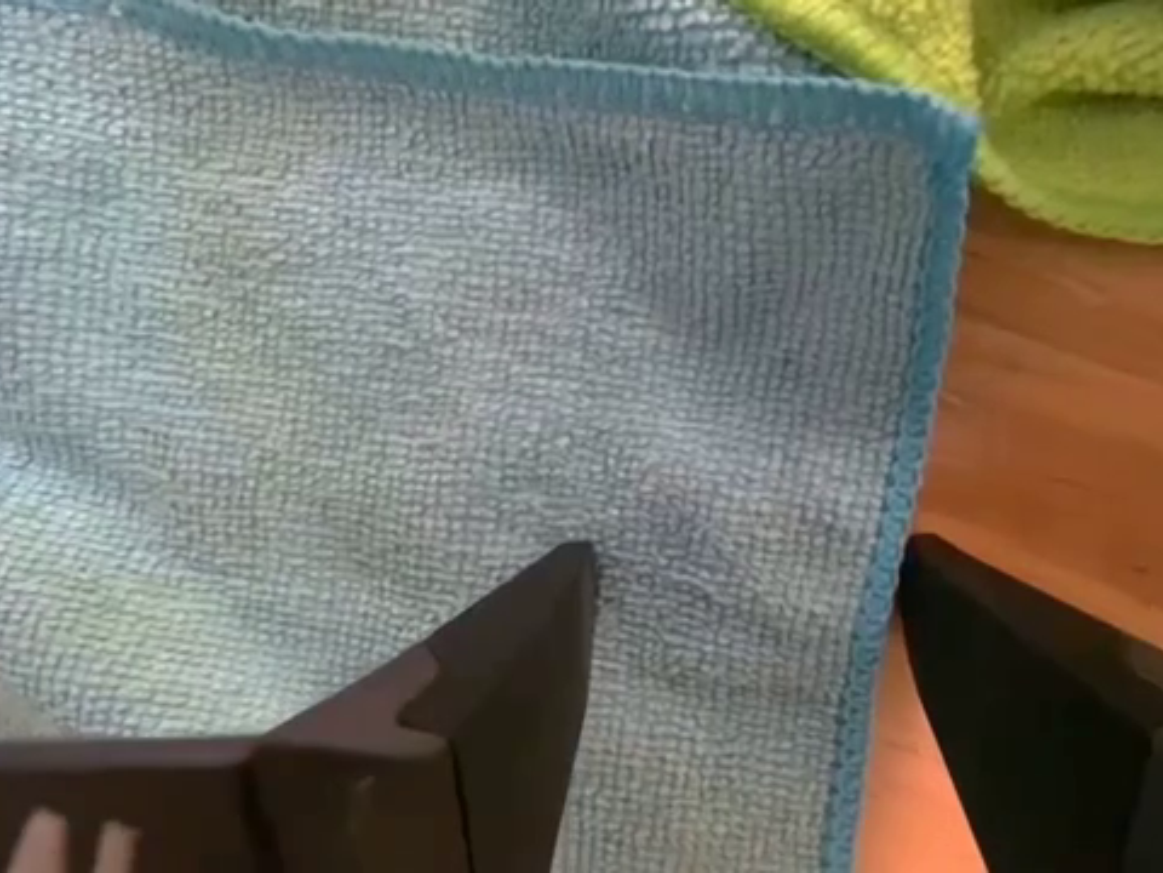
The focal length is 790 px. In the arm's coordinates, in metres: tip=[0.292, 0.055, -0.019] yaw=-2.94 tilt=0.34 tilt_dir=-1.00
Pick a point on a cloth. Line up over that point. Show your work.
Cloth: at (379, 311)
Spot straight below the gripper: (754, 573)
Error right in the image ~ -0.050 m
Error up in the image ~ 0.036 m
Image right, in the arm's axes = (cos(yaw), sin(yaw)) = (cos(-2.94), sin(-2.94)) = (-0.980, -0.200)
Image up, in the arm's axes = (-sin(yaw), cos(yaw)) = (0.200, -0.980)
Move = error right * image right + error up * image up = -0.050 * (-0.980, -0.200) + 0.036 * (0.200, -0.980) = (0.056, -0.025) m
Goal = tip + move = (0.292, 0.055) + (0.056, -0.025) = (0.348, 0.030) m
Distance to move = sqrt(0.056**2 + (-0.025)**2) = 0.061 m
Lined up already (within 0.02 m)? 0.061 >= 0.02, so no
